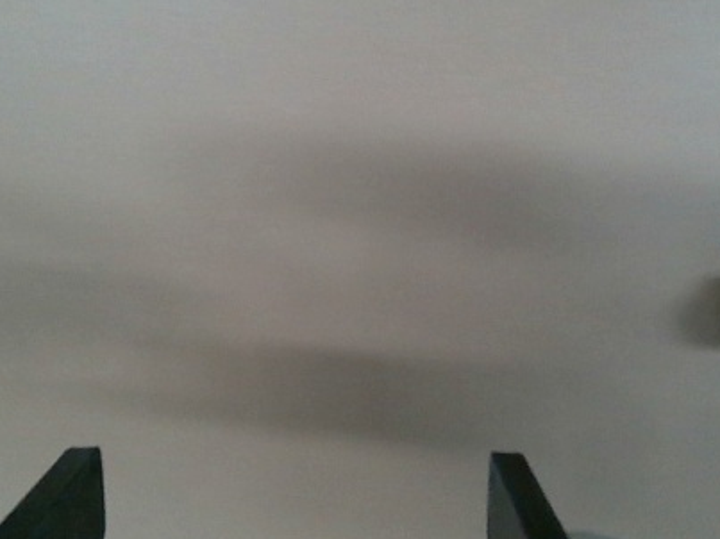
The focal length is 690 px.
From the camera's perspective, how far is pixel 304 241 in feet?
0.838

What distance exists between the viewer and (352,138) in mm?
244

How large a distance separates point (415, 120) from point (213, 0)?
0.081 m

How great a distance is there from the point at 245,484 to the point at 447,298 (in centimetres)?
11.2

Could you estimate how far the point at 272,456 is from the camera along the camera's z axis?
28.3 centimetres

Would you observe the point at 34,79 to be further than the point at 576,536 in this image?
No

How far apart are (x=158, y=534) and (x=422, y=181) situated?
182 mm

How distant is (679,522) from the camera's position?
0.300 metres

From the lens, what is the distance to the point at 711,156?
0.822ft

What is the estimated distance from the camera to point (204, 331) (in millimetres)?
265

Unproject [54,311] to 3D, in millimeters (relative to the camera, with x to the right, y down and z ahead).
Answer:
(-116, 16, 261)

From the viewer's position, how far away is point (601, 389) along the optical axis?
0.914 ft

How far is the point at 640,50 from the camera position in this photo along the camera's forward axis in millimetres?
238

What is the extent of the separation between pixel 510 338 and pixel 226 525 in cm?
14.0

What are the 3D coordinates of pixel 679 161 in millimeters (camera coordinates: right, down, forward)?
(116, -40, 251)

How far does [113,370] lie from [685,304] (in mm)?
222

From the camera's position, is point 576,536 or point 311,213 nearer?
point 311,213

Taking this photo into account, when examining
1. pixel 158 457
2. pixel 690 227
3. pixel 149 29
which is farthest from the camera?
pixel 158 457

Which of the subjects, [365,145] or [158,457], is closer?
[365,145]

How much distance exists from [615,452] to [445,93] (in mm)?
162

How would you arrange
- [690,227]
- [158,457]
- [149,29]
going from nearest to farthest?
1. [149,29]
2. [690,227]
3. [158,457]

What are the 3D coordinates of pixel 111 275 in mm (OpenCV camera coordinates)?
(-93, 2, 257)

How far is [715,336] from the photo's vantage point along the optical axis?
0.273 metres
